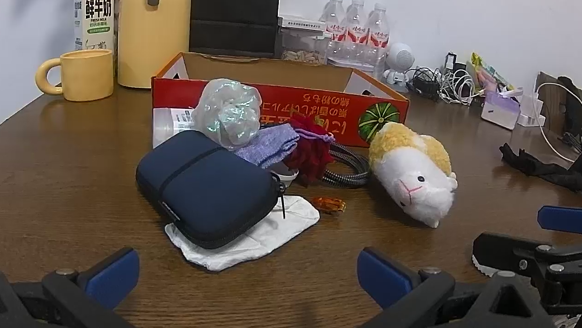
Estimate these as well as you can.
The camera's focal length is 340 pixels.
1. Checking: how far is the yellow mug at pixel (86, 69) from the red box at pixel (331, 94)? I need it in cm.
Around 38.8 cm.
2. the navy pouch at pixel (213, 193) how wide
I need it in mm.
64 mm wide.
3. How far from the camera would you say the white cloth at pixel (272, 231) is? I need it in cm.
Somewhere near 24.2 cm.
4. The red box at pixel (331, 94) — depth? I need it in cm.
Close to 37.9 cm.
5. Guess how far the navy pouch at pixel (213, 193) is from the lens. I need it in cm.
The camera is 21.2 cm from the navy pouch at pixel (213, 193).
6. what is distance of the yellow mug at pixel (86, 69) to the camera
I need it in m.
Roughly 0.502 m from the viewpoint.
